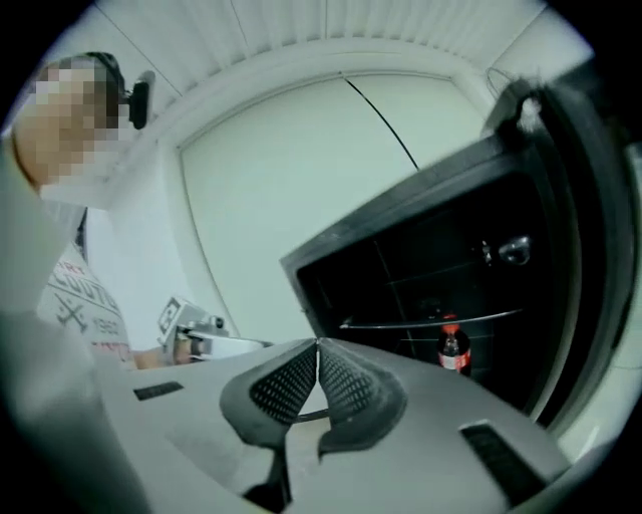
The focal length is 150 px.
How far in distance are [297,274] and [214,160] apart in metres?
1.284

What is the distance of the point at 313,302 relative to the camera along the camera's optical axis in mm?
266

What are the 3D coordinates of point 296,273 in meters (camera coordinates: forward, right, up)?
(0.259, -0.043, -0.024)

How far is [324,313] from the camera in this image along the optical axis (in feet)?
0.896

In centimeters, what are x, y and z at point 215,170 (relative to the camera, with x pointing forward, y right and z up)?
(89.7, -79.3, 67.1)

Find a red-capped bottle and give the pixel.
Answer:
(453,352)

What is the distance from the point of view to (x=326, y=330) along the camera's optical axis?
266 mm

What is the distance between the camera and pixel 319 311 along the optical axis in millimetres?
268

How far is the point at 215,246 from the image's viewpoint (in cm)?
92.1

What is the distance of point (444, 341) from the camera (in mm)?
201

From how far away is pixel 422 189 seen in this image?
4.03 inches

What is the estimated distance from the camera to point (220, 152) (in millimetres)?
888

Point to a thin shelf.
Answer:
(422, 323)
